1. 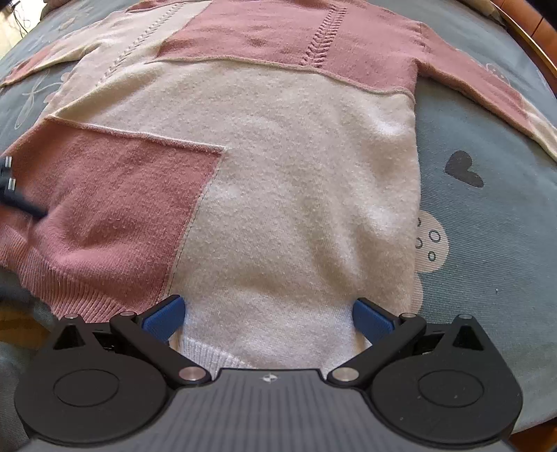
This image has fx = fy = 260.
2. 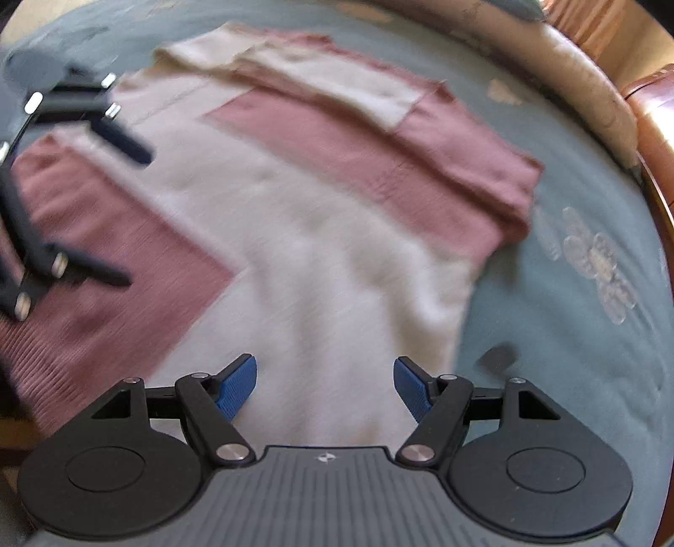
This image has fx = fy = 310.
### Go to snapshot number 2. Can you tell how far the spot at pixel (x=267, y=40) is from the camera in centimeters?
33.3 centimetres

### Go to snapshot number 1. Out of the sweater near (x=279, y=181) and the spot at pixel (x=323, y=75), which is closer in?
the sweater near (x=279, y=181)

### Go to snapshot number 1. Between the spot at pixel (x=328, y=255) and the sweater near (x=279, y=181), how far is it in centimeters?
5.7 centimetres

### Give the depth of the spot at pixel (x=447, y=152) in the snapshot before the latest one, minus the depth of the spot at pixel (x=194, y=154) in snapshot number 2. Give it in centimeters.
-4.0 centimetres

